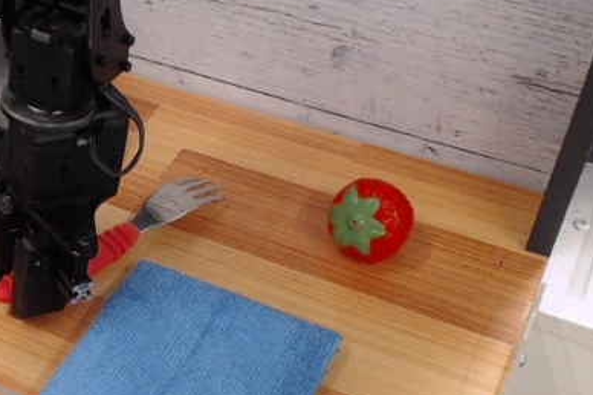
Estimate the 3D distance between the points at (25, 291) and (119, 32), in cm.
12.4
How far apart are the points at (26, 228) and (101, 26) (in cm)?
11.0
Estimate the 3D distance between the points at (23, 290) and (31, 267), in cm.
1.6
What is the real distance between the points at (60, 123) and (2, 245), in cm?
9.5
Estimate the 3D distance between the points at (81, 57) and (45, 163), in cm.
4.9
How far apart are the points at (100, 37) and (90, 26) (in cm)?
0.8
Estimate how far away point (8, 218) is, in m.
0.445
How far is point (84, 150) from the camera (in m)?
0.405
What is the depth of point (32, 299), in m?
0.427
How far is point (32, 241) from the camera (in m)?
0.413
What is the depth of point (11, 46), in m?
0.379
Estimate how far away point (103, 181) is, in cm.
42.2
